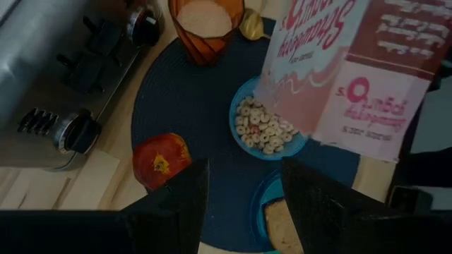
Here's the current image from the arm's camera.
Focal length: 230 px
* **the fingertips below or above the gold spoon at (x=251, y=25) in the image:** Below
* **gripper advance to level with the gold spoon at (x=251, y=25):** 31.9 centimetres
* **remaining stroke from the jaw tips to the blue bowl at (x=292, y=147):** 19.6 centimetres
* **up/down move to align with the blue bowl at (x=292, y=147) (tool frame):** 7.8 centimetres down
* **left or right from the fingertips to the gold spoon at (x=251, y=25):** Right
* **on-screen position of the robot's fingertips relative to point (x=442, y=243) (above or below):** Above
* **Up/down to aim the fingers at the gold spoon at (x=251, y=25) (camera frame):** Up
